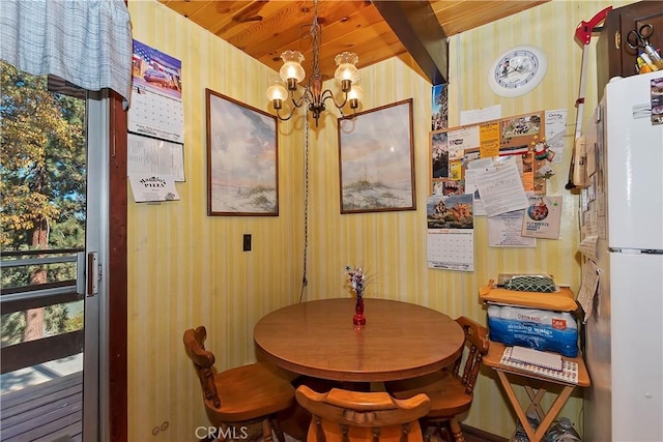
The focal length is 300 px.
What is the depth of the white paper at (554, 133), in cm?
163.2
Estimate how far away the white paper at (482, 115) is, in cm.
184.8
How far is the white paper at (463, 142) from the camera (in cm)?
189.5
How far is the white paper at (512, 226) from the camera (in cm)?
175.1
